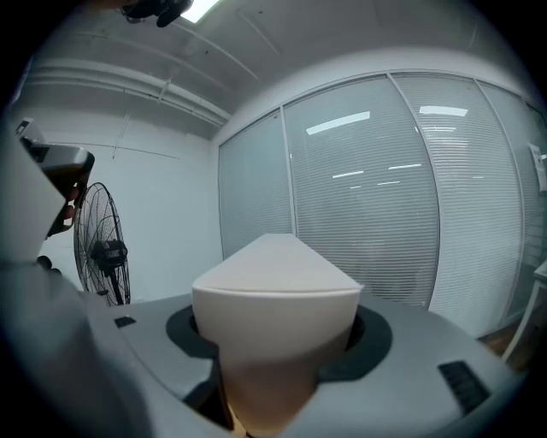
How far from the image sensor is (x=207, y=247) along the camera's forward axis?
166.2 cm

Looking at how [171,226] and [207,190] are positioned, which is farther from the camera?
[207,190]

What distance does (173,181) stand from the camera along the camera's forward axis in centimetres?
138.4

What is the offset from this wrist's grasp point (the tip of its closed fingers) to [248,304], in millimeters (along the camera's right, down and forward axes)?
(-6, -11, -49)

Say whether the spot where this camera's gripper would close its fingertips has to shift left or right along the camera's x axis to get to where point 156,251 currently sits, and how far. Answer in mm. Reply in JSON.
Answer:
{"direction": "left", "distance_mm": 1344}

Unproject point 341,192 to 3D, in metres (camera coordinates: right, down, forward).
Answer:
(0.491, -0.206, 0.880)

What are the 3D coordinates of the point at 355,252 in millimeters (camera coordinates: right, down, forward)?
(583, 238, 837)

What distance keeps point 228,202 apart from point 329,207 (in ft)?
3.957

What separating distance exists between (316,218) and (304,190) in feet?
0.830

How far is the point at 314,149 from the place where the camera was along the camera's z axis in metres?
0.968

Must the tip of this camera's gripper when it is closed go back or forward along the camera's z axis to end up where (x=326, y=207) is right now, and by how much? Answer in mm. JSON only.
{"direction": "forward", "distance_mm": 842}

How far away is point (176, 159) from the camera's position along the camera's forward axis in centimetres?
141.1

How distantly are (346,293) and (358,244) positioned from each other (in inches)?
37.68

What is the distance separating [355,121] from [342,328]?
1.236 meters

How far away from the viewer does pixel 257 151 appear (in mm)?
1303

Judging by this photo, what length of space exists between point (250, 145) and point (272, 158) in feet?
1.287

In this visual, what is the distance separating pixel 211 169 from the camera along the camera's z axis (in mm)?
1786

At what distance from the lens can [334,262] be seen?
0.920 metres

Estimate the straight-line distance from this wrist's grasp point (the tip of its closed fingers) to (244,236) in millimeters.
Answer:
1401

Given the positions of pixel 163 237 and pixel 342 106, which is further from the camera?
pixel 163 237

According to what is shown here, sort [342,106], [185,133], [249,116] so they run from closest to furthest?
[342,106] < [249,116] < [185,133]

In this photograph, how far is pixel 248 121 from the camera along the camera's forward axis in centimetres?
136.8

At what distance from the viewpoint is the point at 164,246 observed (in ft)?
4.045

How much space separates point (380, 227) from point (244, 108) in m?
2.055

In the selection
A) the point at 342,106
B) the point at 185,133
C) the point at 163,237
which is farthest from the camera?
the point at 185,133

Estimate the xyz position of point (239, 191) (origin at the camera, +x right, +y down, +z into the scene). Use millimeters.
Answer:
(-413, -339, 1470)

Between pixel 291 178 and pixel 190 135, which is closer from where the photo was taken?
pixel 291 178
